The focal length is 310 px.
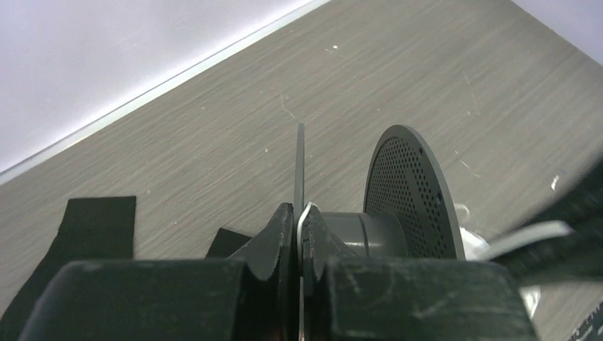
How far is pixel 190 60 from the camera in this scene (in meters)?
0.59

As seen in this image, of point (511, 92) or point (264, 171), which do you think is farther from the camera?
point (511, 92)

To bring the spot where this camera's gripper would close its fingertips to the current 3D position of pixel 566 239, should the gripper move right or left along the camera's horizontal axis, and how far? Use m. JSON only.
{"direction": "right", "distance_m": 0.083}

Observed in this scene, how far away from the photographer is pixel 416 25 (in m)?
0.64

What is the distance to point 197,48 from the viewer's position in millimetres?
585

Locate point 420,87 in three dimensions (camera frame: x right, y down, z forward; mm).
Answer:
(226, -162, 579)

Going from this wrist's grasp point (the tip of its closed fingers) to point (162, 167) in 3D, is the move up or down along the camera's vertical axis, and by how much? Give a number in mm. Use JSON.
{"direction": "up", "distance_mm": 26}

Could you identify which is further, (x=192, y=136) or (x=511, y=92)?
(x=511, y=92)

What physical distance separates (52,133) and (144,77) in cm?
18.3

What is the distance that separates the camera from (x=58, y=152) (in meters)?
0.52

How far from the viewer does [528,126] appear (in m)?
0.55

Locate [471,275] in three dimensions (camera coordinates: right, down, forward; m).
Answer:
(0.018, 0.011, 0.032)

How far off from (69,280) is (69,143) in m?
0.63

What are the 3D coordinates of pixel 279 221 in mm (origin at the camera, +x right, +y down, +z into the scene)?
(-8, 18, 114)

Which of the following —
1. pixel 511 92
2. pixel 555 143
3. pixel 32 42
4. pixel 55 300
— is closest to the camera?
pixel 55 300

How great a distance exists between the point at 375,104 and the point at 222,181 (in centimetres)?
30.5

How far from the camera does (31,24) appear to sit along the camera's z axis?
39.4 centimetres

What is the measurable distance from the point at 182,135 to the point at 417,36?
50.1cm

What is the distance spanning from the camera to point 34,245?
18.29 inches

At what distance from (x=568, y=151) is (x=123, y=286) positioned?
2.298 feet

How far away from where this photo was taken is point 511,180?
51.2cm

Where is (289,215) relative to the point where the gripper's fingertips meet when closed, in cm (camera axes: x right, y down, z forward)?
(-0.2, -0.1, -2.7)

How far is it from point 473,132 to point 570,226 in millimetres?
513

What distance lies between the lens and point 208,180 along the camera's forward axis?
50.6 centimetres

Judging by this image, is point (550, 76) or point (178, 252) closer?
point (178, 252)

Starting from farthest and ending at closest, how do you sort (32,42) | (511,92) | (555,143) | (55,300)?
(511,92) → (555,143) → (32,42) → (55,300)

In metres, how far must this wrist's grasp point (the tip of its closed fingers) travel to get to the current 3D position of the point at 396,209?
0.07
